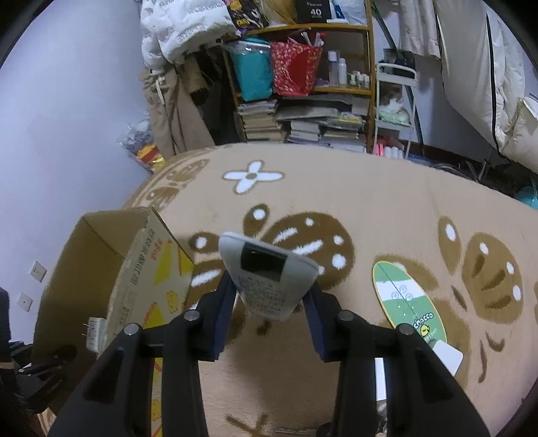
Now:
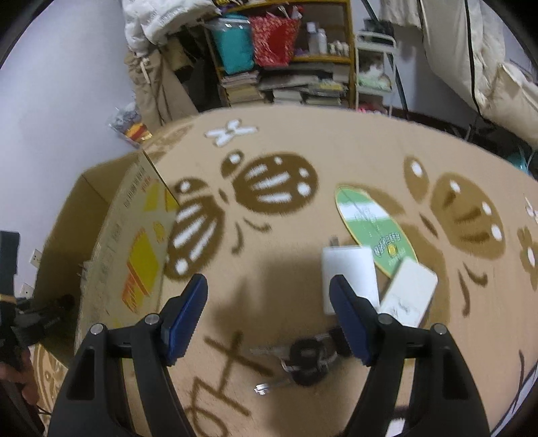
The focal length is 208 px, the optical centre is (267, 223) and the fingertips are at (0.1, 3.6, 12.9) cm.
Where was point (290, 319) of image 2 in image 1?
[319, 404]
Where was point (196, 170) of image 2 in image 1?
[214, 223]
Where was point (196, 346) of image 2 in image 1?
[217, 423]
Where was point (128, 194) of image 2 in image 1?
[136, 268]
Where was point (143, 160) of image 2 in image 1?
[152, 220]
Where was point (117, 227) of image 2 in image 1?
[124, 310]
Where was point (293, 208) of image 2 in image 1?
[327, 285]
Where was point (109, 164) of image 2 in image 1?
[113, 213]
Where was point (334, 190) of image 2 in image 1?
[371, 264]
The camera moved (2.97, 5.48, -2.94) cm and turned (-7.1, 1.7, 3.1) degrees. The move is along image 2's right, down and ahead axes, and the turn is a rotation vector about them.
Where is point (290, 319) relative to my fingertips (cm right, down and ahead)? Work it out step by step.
In image 1: (319, 404)
Lens distortion: too large to triangulate
Estimated depth ≈ 18.3 cm
Right of the camera ≈ 2.2 cm
Down from the camera ≈ 9.2 cm
Offset = (right, down, depth) - fingertips = (2.2, 9.2, 18.3) - (0.1, 3.6, 12.9) = (2.1, 5.6, 5.4) cm
Between the fingers? no
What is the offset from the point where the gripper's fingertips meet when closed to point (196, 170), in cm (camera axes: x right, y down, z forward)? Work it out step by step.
In image 1: (214, 223)
Lens distortion: too large to triangulate
Estimated depth ≈ 32.2 cm
Right of the camera ≈ -11.8 cm
Down from the camera ≈ -8.8 cm
Offset = (right, down, depth) - fingertips = (-11.8, -8.8, 32.2) - (0.1, 3.6, 12.9) = (-11.9, -12.4, 19.3) cm
Between the fingers? no
